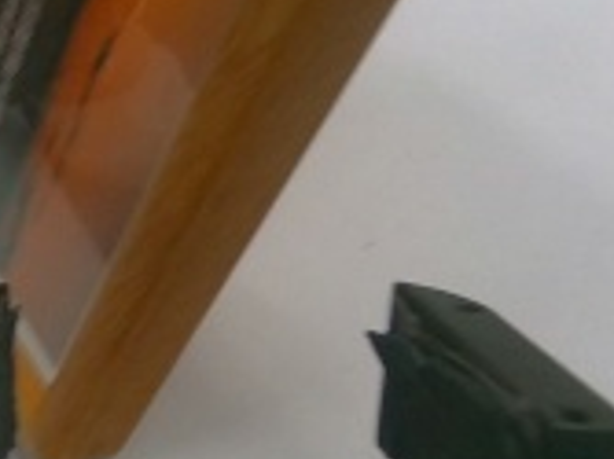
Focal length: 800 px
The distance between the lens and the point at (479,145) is 0.298 m.
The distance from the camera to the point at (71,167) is 0.170 m.
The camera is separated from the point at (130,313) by 0.154 m.
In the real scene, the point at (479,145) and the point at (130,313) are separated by 0.176 m, point to point.
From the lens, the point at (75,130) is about 0.170 m away.
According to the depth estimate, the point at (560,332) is 0.241 m from the camera.
